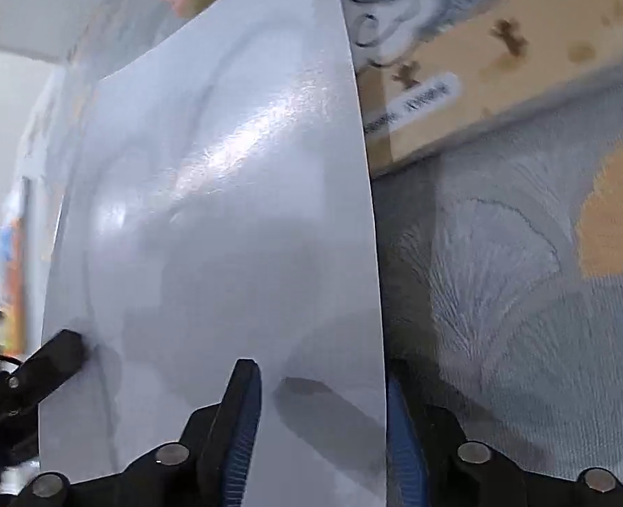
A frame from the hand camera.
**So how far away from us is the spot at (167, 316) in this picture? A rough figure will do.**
17 cm

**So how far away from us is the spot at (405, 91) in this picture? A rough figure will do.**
12 cm

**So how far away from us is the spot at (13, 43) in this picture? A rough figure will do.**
50 cm

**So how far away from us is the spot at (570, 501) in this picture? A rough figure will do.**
6 cm

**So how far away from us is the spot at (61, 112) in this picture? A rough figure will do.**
43 cm

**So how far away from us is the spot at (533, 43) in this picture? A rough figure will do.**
9 cm

